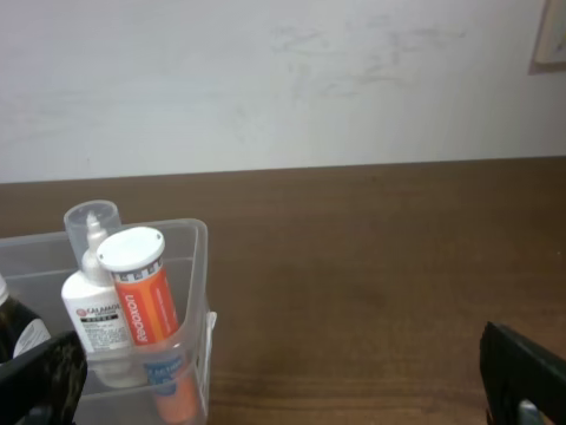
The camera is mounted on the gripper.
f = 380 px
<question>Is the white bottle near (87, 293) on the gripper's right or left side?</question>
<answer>Left, no doubt.</answer>
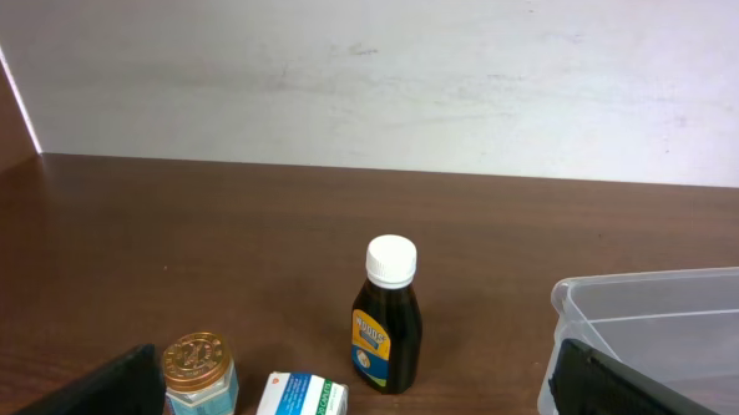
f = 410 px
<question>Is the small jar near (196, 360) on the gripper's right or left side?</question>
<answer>Left, no doubt.</answer>
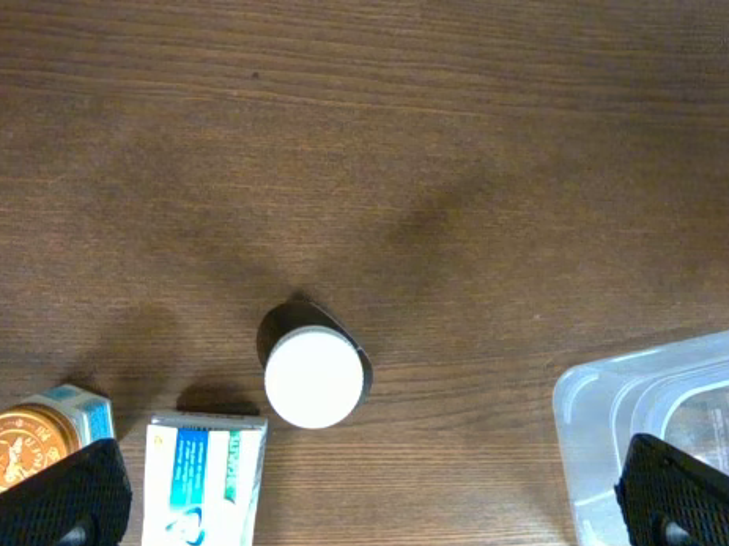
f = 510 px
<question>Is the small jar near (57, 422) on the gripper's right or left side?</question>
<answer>Left, no doubt.</answer>
